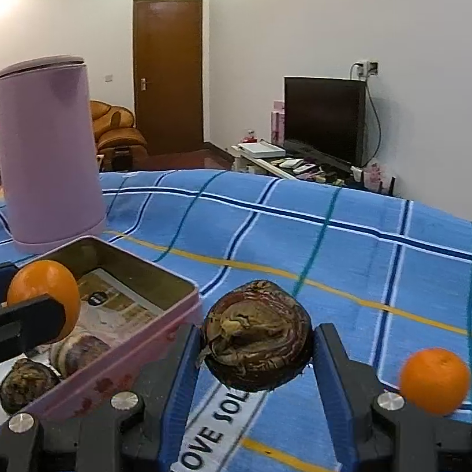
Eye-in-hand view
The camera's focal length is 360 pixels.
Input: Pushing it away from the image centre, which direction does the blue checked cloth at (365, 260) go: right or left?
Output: Right.
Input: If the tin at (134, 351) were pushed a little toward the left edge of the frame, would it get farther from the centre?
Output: Yes.
